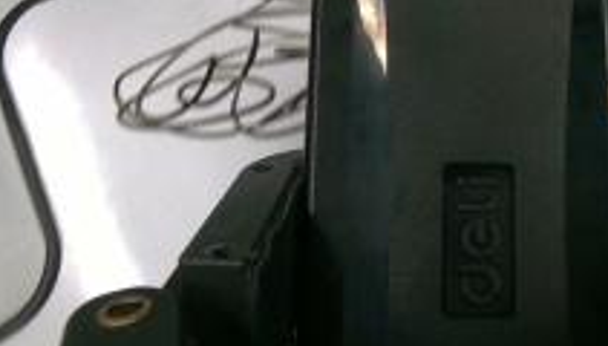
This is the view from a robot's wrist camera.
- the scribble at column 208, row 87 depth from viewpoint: 17.2 cm.
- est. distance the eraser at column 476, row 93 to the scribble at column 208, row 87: 10.8 cm.
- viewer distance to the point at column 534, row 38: 7.5 cm.
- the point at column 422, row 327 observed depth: 7.3 cm.
